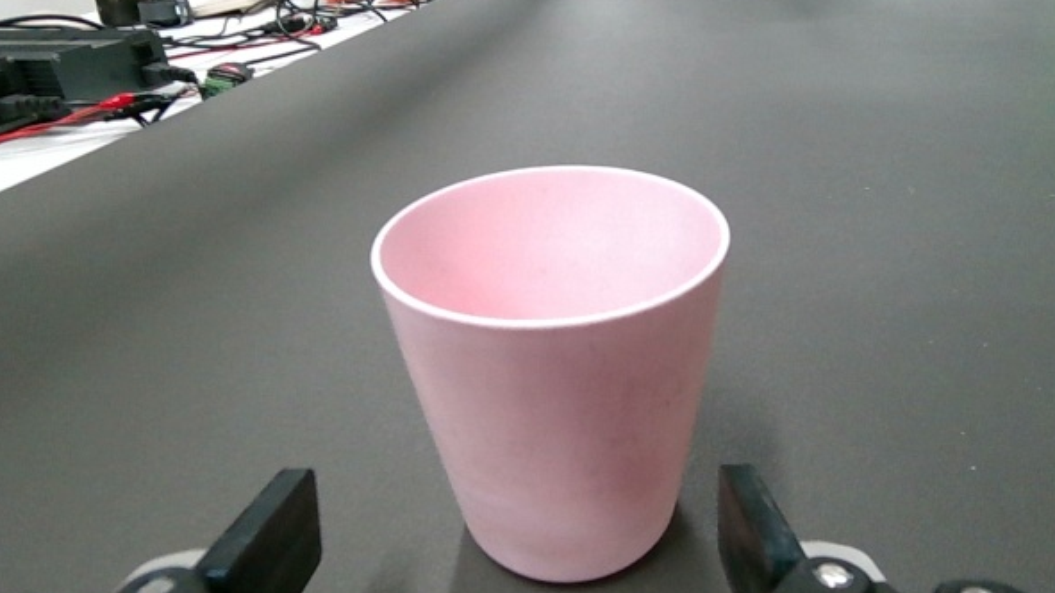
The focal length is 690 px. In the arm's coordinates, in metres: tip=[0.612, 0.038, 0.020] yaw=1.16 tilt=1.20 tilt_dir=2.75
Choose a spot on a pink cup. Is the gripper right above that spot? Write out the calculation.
Pink cup: at (550, 293)
Going straight down, the gripper lands at: (529, 562)
Gap right in the image ≈ 0.009 m
Gap up in the image ≈ 0.045 m
Image right, in the arm's axes = (cos(yaw), sin(yaw)) = (cos(1.16), sin(1.16)) = (0.399, 0.917)
Image up, in the arm's axes = (-sin(yaw), cos(yaw)) = (-0.917, 0.399)
Move = gap right · image right + gap up · image up = 0.009 · (0.399, 0.917) + 0.045 · (-0.917, 0.399) = (-0.038, 0.026) m
Target = tip + move = (0.612, 0.038) + (-0.038, 0.026) = (0.574, 0.064) m
Length of the move = √((-0.038)² + 0.026²) = 0.046 m
Lined up (within 0.02 m)? 0.046 ≥ 0.02, so no
